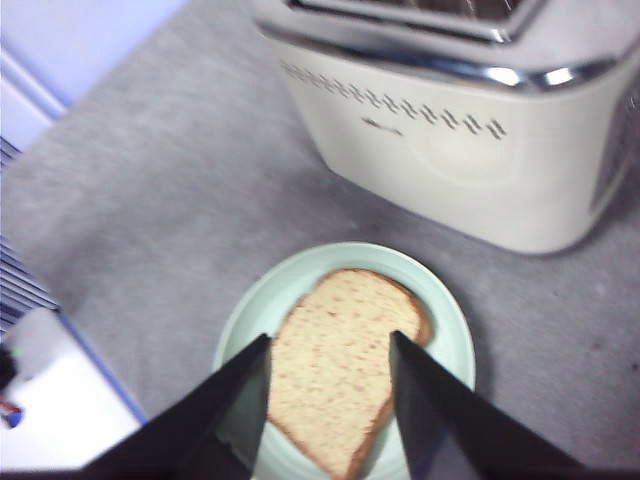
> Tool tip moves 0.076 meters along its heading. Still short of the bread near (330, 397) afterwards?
Yes.
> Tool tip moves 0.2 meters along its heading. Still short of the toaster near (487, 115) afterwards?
No.
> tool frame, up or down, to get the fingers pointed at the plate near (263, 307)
In the gripper's own frame, the vertical direction toward the plate near (263, 307) is down.
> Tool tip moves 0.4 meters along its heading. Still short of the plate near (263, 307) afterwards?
No.
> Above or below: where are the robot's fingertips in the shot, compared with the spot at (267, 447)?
The robot's fingertips appear above the spot at (267, 447) in the shot.
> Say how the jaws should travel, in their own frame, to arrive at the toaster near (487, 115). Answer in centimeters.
The gripper should go 8.3 centimeters to the right, 4.7 centimeters up and 14.0 centimeters forward.
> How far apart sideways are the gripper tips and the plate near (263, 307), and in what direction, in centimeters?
Close to 5.7 centimeters to the left.
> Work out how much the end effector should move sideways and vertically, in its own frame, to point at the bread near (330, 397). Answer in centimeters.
Aligning the claw with the bread near (330, 397) in the gripper frame takes 0.1 centimeters to the right and 15.5 centimeters down.
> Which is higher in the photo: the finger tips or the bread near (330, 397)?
In the photo, the finger tips appear higher than the bread near (330, 397).
